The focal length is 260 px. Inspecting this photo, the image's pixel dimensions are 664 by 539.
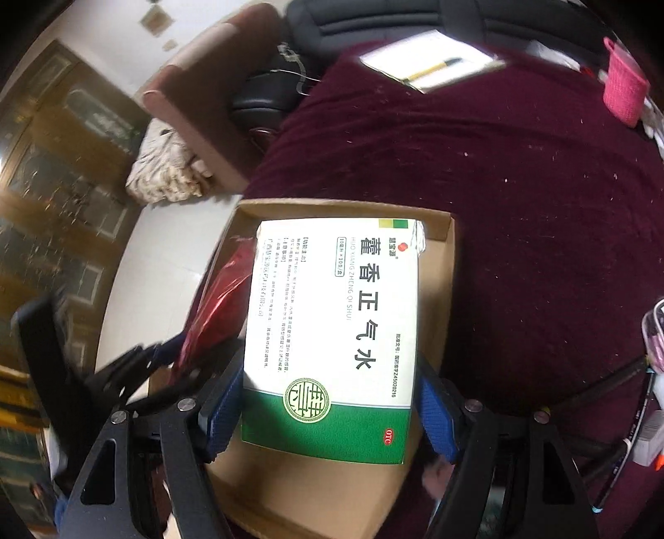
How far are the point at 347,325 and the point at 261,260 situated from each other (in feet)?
0.154

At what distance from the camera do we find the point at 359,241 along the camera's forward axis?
103mm

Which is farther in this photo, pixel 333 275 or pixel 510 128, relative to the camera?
pixel 510 128

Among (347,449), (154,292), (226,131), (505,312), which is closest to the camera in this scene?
(347,449)

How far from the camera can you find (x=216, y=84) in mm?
820

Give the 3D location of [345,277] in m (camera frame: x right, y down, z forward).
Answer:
(0.007, -0.003, 0.101)

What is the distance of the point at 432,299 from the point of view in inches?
7.03

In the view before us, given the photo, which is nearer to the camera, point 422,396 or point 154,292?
point 422,396

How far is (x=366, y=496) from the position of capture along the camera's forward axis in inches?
6.04

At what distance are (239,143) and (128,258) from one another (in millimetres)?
1884

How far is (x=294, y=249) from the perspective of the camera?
0.352 feet

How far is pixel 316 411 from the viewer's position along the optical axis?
0.300 ft

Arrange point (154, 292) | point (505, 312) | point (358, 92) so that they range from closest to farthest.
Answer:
point (505, 312) < point (358, 92) < point (154, 292)

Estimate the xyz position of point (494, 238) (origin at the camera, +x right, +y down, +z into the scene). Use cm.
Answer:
(14.3, -4.0, 18.2)

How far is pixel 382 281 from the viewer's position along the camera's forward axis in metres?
0.098

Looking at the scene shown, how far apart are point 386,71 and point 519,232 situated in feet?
1.052

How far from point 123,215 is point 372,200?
118.22 inches

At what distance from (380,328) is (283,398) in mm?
48

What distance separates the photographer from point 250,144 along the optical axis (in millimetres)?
1170

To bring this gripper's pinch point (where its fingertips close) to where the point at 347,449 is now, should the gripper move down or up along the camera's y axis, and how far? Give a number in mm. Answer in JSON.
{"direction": "down", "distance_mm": 29}

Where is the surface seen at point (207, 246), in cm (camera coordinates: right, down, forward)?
(-76.6, -25.1, 147.8)

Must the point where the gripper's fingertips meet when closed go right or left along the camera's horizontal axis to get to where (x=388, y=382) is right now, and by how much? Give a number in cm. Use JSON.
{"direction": "right", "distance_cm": 2.2}

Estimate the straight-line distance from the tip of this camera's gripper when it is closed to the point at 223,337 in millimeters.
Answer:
82

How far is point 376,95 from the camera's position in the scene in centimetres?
28.0

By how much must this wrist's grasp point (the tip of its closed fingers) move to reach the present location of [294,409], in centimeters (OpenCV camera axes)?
(-1.4, 1.3, -3.6)

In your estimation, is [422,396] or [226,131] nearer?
[422,396]

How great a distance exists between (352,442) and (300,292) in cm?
6.5
